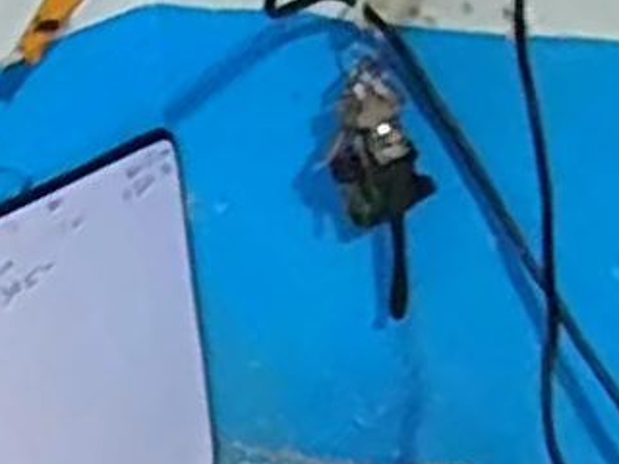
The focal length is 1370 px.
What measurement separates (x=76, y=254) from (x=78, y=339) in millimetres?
65

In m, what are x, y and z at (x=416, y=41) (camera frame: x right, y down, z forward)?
(0.069, -0.123, 0.875)

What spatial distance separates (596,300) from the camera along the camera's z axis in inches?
34.35

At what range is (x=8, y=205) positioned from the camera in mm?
872

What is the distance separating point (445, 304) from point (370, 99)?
0.16 meters

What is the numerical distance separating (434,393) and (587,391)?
124 mm

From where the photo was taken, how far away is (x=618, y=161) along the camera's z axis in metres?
0.83

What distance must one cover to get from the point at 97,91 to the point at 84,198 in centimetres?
7.3

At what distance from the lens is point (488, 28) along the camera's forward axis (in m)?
0.85

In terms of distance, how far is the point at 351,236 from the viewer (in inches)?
37.61

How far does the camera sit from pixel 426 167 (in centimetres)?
88.2

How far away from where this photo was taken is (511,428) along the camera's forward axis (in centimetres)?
96.0

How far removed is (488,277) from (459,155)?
0.09m

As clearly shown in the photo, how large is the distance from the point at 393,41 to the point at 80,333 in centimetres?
29.4

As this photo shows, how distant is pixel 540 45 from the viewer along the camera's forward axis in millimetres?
831

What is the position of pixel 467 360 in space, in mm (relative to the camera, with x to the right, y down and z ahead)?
(109, 89, 955)

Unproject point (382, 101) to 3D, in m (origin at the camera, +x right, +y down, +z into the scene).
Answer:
(0.046, -0.084, 0.871)

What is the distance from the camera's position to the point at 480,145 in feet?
2.86
